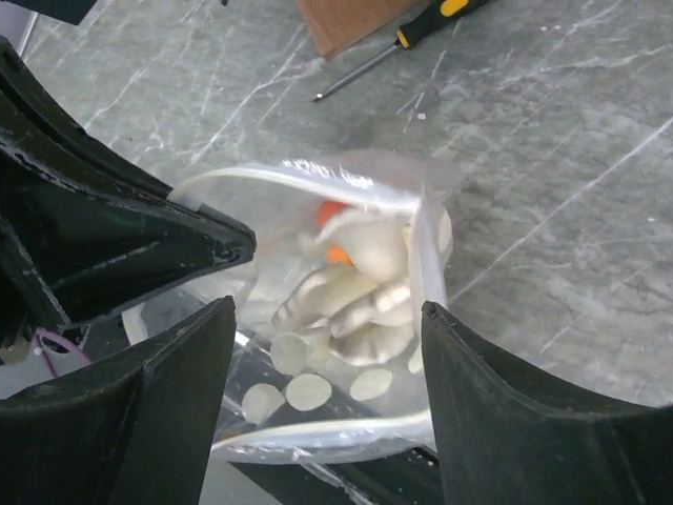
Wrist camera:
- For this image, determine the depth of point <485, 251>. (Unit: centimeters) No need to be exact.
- 38 centimeters
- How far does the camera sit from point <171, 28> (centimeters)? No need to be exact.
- 51 centimeters
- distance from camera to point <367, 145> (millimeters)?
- 424 millimeters
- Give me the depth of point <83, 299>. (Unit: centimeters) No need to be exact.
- 19 centimeters
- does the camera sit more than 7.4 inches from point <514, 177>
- Yep
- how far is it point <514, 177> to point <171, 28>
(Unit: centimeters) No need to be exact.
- 40 centimeters
